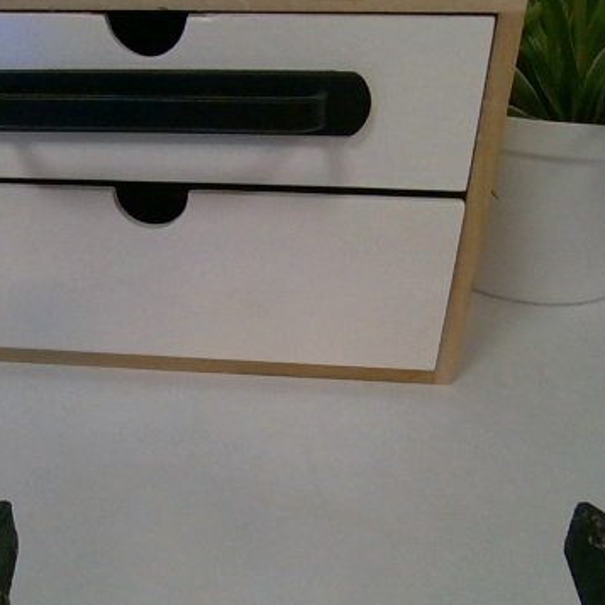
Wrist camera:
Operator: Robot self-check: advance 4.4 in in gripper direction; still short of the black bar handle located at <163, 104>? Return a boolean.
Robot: True
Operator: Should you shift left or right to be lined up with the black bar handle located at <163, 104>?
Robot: left
